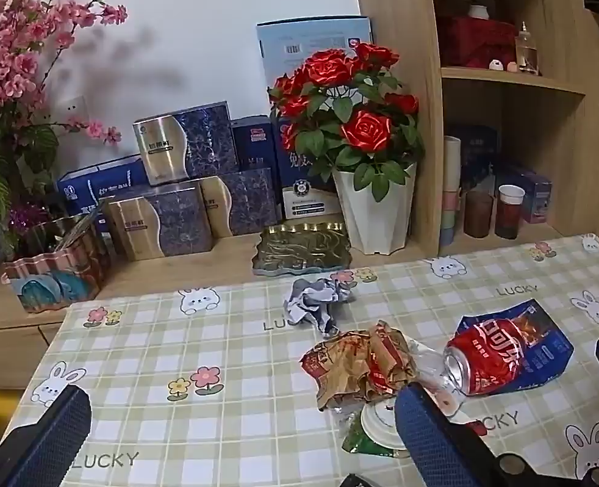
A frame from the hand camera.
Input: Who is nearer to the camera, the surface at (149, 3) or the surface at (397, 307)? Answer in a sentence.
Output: It looks like the surface at (397, 307) is nearer.
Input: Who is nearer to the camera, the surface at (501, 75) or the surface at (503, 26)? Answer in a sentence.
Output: It looks like the surface at (501, 75) is nearer.
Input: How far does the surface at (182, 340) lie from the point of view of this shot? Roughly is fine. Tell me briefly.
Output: About 55 cm.
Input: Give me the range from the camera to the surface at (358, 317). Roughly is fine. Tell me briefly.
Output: Around 58 cm.
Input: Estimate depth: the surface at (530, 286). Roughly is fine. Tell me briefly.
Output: Maybe 60 cm.
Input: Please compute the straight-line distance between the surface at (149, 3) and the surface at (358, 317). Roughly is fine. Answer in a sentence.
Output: They're about 90 cm apart.
